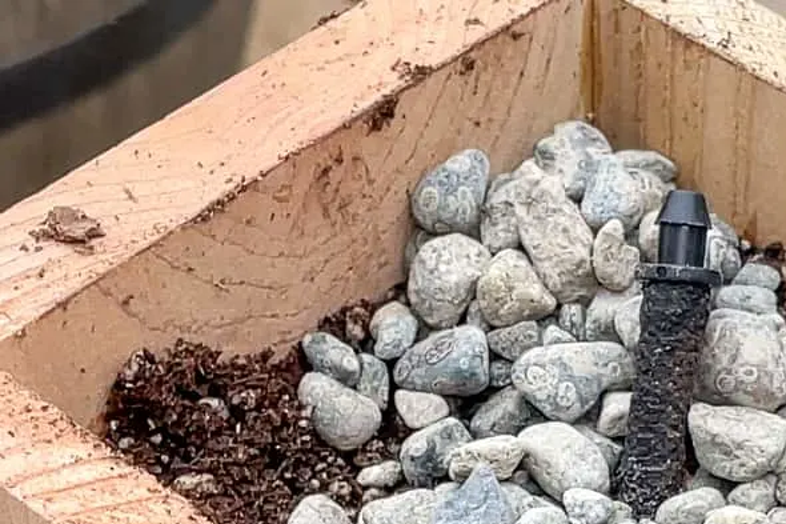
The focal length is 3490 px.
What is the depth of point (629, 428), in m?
0.734
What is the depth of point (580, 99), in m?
0.821
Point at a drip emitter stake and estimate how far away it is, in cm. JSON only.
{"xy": [669, 355], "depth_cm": 73.4}
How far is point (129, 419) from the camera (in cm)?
73.2
